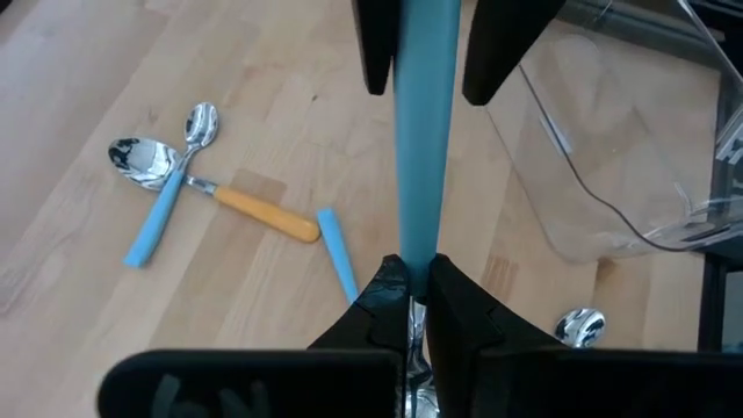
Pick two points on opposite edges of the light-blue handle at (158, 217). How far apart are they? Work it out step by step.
Actual size: about 9.0 cm
Edges: (132, 267), (184, 170)
Size in pixels = sqrt((184 - 132)^2 + (267 - 170)^2) = 110 px
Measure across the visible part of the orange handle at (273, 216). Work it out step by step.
Actual size: about 9.8 cm
Edges: (214, 191), (318, 235)
Size in pixels = sqrt((318 - 214)^2 + (235 - 191)^2) = 113 px
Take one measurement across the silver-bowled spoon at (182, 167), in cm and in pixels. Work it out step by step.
Actual size: about 15.5 cm
Edges: (138, 267), (211, 104)
Size in pixels = sqrt((211 - 138)^2 + (267 - 104)^2) = 179 px
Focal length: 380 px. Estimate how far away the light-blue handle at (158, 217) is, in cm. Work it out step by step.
Depth = focal length * actual size / size in pixels = 380 * 9.0 / 110 = 31.1 cm
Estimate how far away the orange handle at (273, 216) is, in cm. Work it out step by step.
Depth = focal length * actual size / size in pixels = 380 * 9.8 / 113 = 33.0 cm
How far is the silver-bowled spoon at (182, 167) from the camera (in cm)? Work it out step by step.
Depth = focal length * actual size / size in pixels = 380 * 15.5 / 179 = 32.9 cm
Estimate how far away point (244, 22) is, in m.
0.389
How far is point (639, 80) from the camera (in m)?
0.390
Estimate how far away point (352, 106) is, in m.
0.364
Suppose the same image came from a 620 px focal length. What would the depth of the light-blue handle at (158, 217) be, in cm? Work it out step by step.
Depth = focal length * actual size / size in pixels = 620 * 9.0 / 110 = 50.7 cm
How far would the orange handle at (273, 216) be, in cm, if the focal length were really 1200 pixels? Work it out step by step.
Depth = focal length * actual size / size in pixels = 1200 * 9.8 / 113 = 104.1 cm
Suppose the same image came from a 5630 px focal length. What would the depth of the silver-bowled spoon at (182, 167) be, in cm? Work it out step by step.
Depth = focal length * actual size / size in pixels = 5630 * 15.5 / 179 = 487.5 cm
